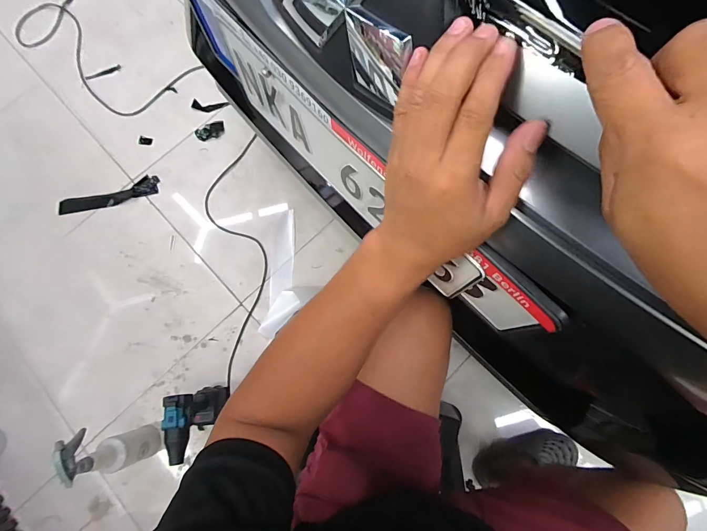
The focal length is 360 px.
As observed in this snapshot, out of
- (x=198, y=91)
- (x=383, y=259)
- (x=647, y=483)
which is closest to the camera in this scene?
(x=383, y=259)

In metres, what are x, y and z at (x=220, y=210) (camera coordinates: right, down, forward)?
(-0.450, -0.184, 1.204)

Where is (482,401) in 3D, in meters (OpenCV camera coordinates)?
(0.365, 0.385, 1.008)

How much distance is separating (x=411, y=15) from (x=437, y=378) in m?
0.435

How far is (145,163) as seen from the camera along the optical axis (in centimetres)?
124.0

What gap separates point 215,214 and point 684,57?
4.007 feet

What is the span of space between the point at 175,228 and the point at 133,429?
0.609m

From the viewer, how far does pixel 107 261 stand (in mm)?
1302

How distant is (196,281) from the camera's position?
3.821ft

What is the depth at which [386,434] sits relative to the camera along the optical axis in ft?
1.551

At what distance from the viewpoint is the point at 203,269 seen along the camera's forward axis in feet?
3.782

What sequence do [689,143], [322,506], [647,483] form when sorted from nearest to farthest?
[689,143] → [322,506] → [647,483]

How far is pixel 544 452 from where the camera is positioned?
92.2 centimetres

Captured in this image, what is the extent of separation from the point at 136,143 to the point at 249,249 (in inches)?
21.78

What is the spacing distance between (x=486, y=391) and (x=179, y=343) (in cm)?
93.9

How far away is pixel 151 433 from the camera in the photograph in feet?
3.424

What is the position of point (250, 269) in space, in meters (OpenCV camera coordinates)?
(-0.330, 0.013, 1.142)

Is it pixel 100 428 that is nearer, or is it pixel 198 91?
pixel 100 428

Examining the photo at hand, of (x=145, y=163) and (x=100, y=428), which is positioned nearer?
(x=100, y=428)

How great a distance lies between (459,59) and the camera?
7.82 inches

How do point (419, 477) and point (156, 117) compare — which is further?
point (156, 117)

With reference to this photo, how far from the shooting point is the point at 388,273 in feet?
0.899

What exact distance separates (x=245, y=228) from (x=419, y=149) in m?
1.024
